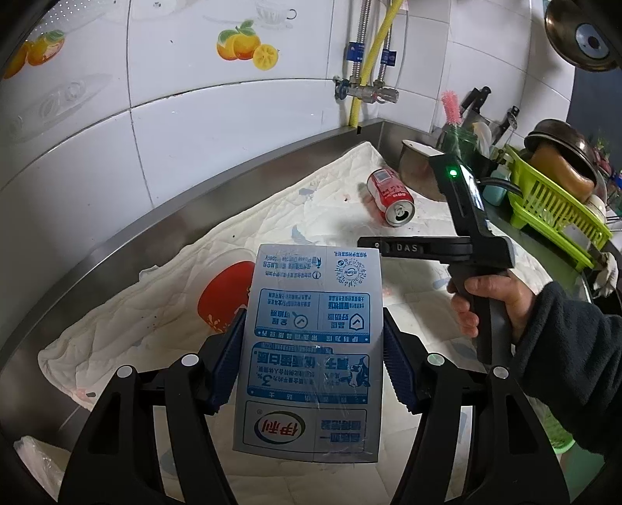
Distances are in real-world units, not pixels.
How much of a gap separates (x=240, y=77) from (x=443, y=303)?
0.38 metres

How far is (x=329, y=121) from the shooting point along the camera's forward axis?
1.375 ft

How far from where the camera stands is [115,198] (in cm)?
16.1

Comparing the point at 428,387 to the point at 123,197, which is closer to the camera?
the point at 428,387

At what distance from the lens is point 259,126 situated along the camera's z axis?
28.3cm

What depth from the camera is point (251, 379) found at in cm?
8.9

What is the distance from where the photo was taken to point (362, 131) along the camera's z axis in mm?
509

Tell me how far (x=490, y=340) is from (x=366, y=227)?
268 millimetres

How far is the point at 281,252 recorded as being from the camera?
0.12 m

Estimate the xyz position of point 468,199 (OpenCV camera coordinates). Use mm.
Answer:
(135, -45, 173)

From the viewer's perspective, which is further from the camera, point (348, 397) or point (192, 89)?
point (192, 89)

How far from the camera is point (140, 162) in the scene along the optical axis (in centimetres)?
16.9

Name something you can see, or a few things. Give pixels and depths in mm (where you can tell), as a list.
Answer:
- quilted white cloth [155, 310]: 193 mm
- blue-and-white milk carton [311, 349]: 96 mm
- green dish rack [551, 205]

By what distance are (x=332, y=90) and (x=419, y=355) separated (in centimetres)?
45.1

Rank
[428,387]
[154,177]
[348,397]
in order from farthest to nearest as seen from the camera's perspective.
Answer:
[154,177] → [348,397] → [428,387]

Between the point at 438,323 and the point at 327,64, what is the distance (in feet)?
1.44

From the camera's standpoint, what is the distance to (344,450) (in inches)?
2.86

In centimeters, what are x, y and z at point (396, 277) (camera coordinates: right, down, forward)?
(11.4, 3.6, 31.5)
